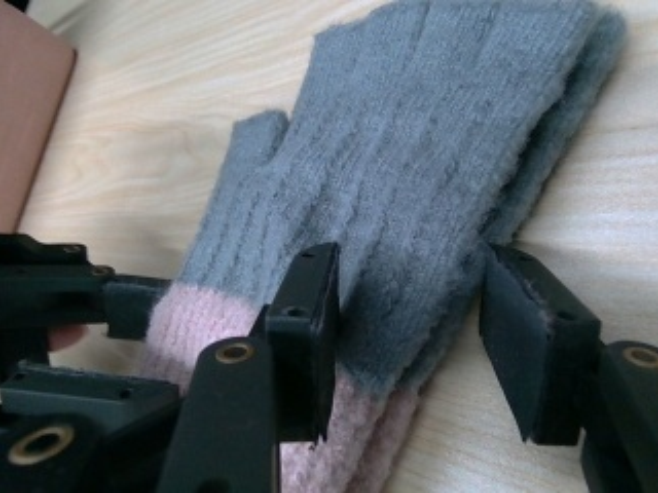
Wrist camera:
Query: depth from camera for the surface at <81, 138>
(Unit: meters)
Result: 0.335 m
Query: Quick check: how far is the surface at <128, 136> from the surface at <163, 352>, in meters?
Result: 0.188 m
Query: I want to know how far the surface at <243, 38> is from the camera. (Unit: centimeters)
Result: 22.2 cm
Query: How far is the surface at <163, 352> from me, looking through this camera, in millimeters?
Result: 137 mm
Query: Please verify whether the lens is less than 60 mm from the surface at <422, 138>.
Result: no
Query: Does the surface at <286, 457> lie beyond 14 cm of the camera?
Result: no
